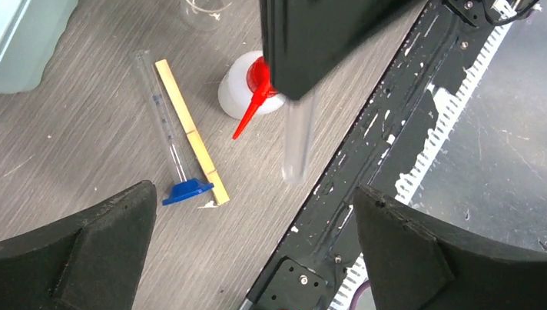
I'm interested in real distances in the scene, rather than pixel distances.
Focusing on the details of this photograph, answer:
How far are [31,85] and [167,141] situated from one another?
14.0 cm

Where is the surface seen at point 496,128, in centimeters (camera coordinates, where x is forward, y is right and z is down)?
(50.2, 33.1, -3.9)

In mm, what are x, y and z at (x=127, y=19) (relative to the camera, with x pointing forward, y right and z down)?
(358, -162, -151)

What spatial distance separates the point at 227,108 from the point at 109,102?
13.2 cm

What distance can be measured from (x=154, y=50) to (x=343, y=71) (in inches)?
9.21

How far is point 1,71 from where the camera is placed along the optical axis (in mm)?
232

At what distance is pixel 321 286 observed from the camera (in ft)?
1.40

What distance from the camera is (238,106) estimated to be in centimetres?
31.9

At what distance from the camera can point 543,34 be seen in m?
0.52

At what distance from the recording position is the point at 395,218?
0.345 ft

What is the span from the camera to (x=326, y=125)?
42.9 centimetres

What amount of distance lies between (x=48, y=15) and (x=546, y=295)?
34.7cm

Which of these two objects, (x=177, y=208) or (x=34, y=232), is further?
(x=177, y=208)

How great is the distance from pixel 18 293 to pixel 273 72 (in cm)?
8.8

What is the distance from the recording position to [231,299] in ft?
1.33

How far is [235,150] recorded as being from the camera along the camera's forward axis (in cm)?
39.8

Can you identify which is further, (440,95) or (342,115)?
(440,95)

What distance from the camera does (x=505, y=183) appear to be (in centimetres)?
51.0

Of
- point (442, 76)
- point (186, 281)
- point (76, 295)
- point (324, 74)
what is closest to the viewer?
point (76, 295)

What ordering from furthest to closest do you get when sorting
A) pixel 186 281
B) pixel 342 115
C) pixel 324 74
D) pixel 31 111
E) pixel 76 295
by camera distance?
pixel 342 115 → pixel 186 281 → pixel 31 111 → pixel 324 74 → pixel 76 295

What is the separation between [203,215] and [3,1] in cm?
26.9

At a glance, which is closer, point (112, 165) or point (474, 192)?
point (112, 165)

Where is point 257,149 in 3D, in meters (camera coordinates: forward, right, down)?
(0.406, -0.020, -0.007)
